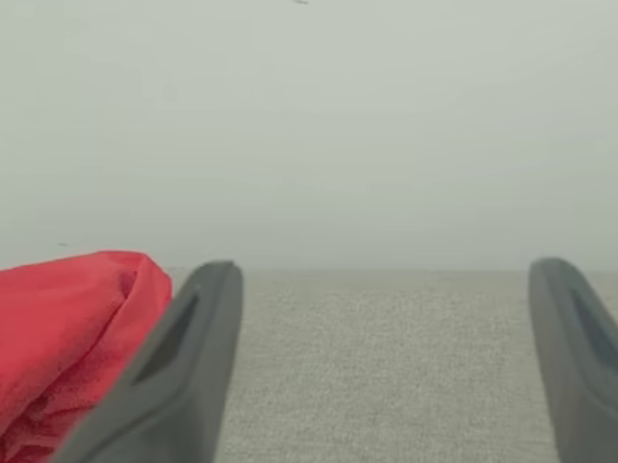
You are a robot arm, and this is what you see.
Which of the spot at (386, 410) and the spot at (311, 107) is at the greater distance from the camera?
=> spot at (311, 107)
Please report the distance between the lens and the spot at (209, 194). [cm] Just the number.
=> 71.4
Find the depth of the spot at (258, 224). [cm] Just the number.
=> 71.4
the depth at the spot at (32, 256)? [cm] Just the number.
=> 79.0
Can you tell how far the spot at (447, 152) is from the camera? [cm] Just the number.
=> 64.2
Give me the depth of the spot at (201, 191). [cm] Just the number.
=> 71.4
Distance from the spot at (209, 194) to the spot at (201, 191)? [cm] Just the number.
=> 0.8
